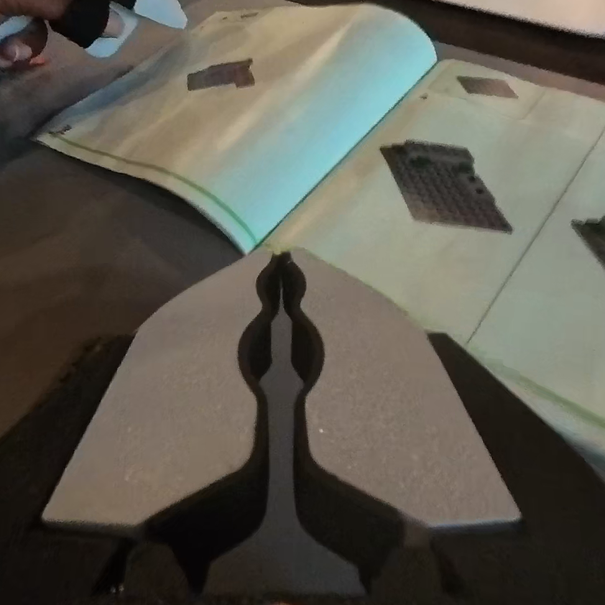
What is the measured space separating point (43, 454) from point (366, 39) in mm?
274

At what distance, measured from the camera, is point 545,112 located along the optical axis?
0.857 ft

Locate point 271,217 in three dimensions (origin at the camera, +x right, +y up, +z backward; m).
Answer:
(-0.016, 0.040, -0.233)

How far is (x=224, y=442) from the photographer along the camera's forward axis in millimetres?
74

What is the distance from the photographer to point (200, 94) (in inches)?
11.06

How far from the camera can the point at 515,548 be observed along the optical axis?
0.208 ft

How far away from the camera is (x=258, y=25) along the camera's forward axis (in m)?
0.32

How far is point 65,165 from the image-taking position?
0.29m

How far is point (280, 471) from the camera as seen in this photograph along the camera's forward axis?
0.17 meters

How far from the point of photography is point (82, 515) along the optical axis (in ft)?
0.21

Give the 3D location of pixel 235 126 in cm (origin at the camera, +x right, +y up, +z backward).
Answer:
(-3.5, 8.9, -24.7)

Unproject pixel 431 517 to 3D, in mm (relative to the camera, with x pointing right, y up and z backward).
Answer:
(16, -27, -66)

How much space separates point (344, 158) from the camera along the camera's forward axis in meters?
0.26
